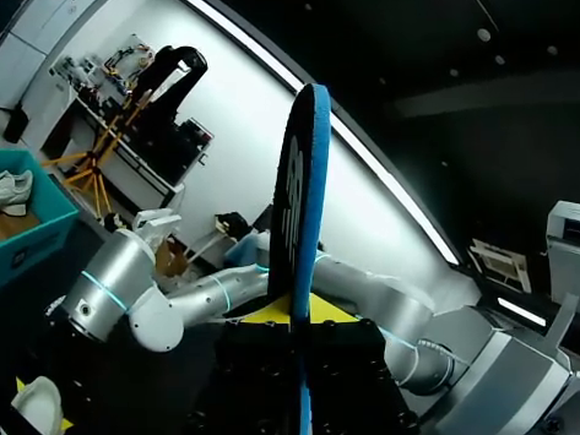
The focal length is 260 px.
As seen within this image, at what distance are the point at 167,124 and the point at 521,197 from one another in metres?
4.17

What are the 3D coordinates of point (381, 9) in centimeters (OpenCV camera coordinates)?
(84.3, -192.8, 171.9)

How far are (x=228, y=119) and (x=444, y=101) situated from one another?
236.3cm

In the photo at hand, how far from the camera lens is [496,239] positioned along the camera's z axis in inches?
117.86

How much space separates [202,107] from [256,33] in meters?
1.07

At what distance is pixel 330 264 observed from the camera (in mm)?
523

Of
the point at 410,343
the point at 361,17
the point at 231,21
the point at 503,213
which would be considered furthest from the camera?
the point at 503,213

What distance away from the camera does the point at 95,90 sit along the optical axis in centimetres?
214.1

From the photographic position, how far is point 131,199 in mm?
2764

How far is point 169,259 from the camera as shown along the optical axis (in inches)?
94.74

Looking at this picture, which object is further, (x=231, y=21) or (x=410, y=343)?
(x=231, y=21)

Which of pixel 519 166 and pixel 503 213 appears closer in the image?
pixel 519 166

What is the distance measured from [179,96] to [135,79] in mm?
1199

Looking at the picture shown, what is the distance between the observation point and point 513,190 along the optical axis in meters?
2.31

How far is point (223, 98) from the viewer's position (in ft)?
9.17

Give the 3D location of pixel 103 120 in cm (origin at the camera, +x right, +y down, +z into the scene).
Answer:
(-199.9, -96.8, 208.4)

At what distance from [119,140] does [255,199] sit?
68.48 inches

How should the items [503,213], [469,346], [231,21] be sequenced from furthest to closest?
[503,213] → [231,21] → [469,346]

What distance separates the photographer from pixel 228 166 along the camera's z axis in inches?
116.51

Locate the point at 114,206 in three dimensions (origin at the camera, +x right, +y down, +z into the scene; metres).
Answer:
(-2.196, -0.091, 2.708)

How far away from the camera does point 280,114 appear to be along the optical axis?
3028 millimetres

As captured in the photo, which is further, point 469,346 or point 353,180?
point 353,180

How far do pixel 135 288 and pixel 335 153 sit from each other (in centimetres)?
322.9
